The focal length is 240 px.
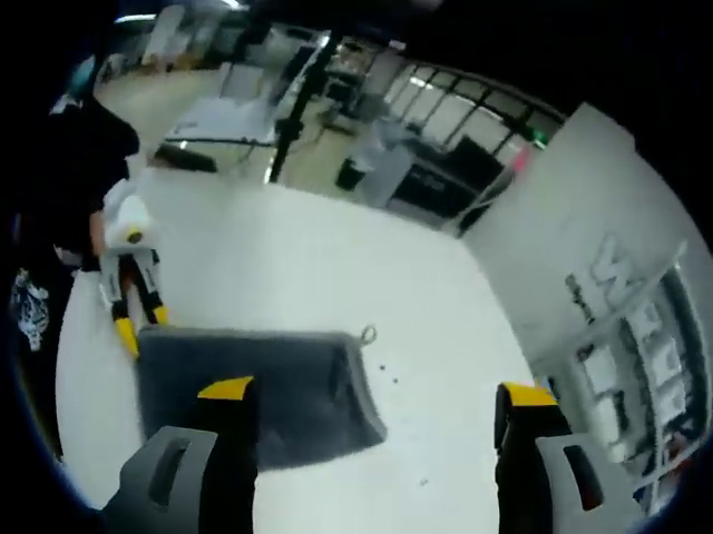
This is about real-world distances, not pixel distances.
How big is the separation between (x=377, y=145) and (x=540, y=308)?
2.414 metres

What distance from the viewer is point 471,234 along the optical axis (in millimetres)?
2632

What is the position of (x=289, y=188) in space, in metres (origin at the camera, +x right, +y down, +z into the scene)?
(-0.218, -0.239, 0.568)

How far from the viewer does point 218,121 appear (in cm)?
34.6

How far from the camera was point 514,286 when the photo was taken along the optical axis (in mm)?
2259

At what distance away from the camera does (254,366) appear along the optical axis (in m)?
0.274

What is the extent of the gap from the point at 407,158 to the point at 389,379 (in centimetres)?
203.0

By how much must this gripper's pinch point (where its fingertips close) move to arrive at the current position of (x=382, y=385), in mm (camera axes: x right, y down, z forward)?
(7, 125, 243)

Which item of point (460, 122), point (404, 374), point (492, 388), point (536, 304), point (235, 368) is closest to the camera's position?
point (235, 368)

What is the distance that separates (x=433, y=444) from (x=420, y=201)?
2284 millimetres

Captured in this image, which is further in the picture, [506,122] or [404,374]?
[506,122]

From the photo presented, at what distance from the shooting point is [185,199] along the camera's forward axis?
0.369m

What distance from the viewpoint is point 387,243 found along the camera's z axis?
2.103ft

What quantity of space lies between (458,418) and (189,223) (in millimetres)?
661

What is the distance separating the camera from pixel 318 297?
41.5 centimetres

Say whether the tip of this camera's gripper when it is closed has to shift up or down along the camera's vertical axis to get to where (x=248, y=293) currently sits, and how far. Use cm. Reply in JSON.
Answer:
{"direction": "up", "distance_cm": 3.2}

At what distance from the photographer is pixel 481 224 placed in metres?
2.518

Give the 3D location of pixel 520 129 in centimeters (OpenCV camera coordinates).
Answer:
(234.0, -234.6, 261.8)

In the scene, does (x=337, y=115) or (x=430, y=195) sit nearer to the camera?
(x=430, y=195)

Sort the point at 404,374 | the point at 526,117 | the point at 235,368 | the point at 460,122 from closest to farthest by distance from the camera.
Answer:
1. the point at 235,368
2. the point at 404,374
3. the point at 526,117
4. the point at 460,122

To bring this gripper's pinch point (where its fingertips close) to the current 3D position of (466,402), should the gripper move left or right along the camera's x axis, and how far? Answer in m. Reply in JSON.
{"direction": "right", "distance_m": 0.194}

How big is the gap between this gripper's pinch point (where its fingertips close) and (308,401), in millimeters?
212

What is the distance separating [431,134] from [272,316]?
511.7cm

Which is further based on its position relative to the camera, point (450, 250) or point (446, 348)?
point (450, 250)

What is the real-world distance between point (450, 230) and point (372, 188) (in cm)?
108.3

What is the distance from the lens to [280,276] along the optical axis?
1.310 feet

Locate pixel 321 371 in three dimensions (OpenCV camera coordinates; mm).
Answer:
(-72, 133, 318)
